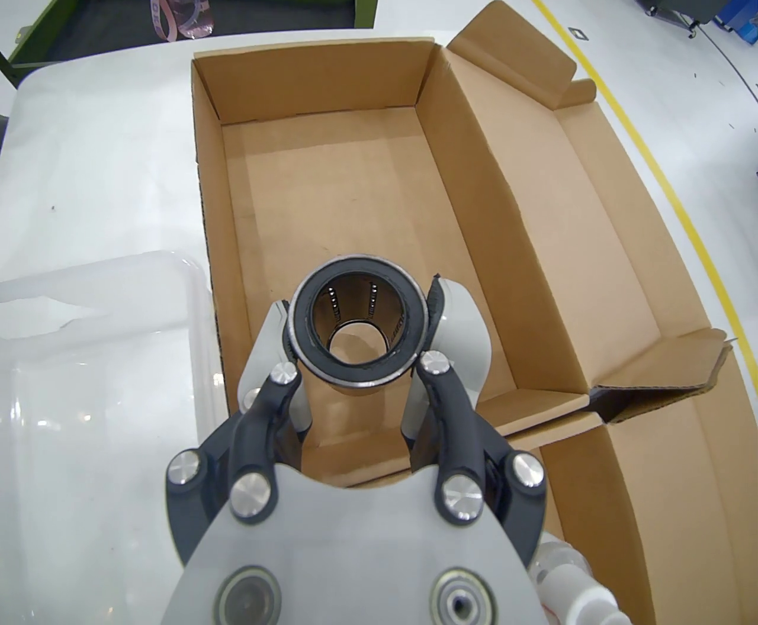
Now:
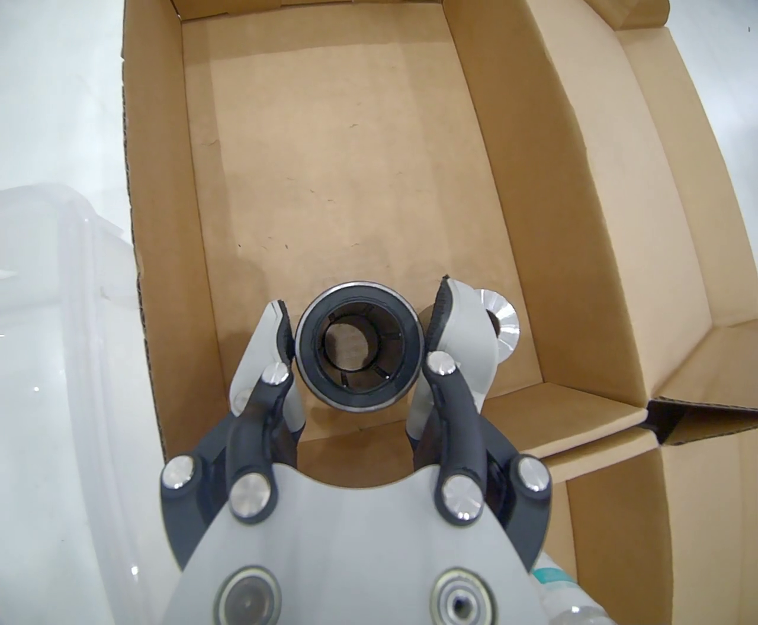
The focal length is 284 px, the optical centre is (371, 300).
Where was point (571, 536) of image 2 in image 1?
[558, 526]
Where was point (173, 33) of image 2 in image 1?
[218, 135]
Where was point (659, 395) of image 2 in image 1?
[598, 385]
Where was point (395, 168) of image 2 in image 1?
[387, 229]
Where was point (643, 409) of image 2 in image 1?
[585, 395]
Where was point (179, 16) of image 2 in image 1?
[220, 121]
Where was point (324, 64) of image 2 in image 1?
[331, 156]
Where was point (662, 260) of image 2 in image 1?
[594, 285]
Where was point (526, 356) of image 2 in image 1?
[501, 368]
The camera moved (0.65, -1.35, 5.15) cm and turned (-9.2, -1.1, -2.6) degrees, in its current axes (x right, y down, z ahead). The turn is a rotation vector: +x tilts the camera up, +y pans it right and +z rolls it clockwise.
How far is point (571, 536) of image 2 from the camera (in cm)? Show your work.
Match in image 1: (558, 526)
Lens distortion: too large to triangulate
Depth by eye ≈ 18.0 cm
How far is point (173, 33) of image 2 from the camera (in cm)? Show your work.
Match in image 1: (218, 135)
Lens distortion: too large to triangulate
Depth by eye ≈ 17.4 cm
